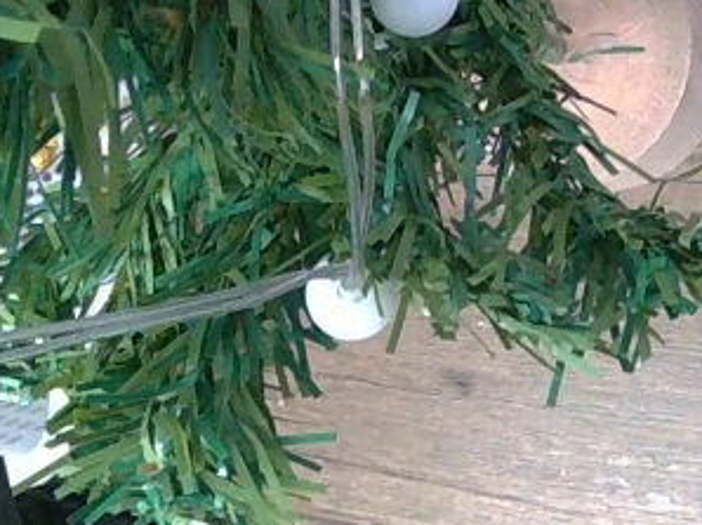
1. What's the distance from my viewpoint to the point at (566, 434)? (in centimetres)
approx. 37.6 centimetres
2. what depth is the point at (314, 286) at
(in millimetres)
approx. 156 millimetres
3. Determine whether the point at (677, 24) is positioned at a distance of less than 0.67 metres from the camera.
yes
